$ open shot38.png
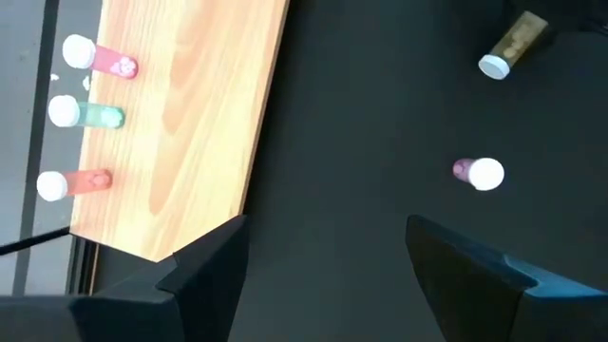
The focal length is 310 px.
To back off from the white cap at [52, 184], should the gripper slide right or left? Right
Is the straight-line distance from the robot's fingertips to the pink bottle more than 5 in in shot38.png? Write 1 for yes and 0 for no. 1
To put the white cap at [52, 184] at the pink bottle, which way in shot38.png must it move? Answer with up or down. Up
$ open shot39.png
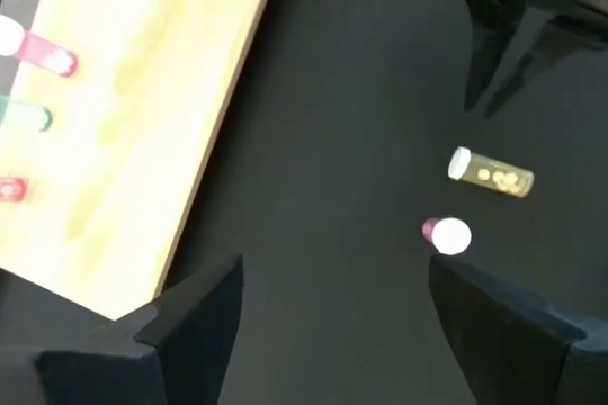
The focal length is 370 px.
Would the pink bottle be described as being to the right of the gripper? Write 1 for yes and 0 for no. 0
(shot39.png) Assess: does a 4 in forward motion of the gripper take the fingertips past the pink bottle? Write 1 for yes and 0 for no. 0
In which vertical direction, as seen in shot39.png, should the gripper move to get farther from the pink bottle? Down
